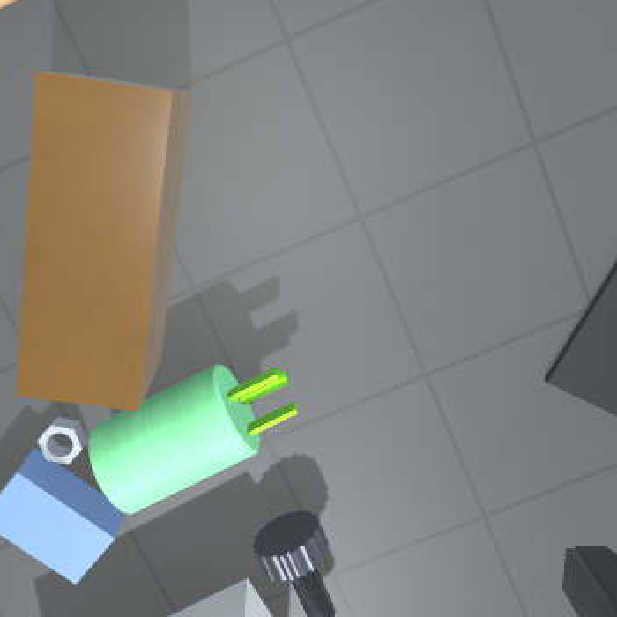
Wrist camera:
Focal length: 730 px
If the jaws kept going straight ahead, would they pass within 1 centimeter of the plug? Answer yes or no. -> No
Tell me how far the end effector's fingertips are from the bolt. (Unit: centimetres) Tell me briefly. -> That's about 12.7 centimeters.
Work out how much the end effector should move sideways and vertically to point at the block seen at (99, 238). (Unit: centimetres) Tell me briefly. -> Roughly 3.8 centimeters left and 3.7 centimeters up.
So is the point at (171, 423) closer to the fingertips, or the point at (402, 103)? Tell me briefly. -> The point at (171, 423) sits closer.
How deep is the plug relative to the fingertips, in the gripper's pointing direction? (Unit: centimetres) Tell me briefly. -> That'd be 9.6 centimeters.
